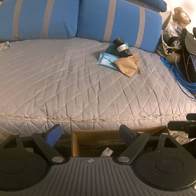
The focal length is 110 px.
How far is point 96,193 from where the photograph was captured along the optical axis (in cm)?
3.5

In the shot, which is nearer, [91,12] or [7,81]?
[7,81]

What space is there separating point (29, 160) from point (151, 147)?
3.67 inches

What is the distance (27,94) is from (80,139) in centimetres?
19.8

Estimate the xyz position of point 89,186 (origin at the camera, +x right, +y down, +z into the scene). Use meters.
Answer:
(-0.003, 0.039, 0.039)

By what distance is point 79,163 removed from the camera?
5.5cm

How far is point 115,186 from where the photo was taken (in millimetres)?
39

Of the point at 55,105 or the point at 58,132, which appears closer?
the point at 58,132

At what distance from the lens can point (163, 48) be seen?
625mm

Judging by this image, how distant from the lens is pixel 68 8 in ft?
1.57

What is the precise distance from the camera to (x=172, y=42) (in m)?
0.58

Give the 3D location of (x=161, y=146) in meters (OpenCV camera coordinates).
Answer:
(0.046, 0.035, 0.067)

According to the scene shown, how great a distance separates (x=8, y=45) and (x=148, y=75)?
79.1cm

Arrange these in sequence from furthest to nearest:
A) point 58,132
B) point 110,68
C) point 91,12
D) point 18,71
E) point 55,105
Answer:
point 91,12
point 110,68
point 18,71
point 55,105
point 58,132

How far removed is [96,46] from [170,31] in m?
0.57

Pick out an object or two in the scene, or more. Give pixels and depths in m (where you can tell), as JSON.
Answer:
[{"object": "bed", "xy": [64, 84], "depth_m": 0.328}, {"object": "teddy bear", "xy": [181, 15]}]

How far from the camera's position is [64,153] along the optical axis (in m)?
0.31

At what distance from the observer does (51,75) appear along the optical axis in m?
0.35
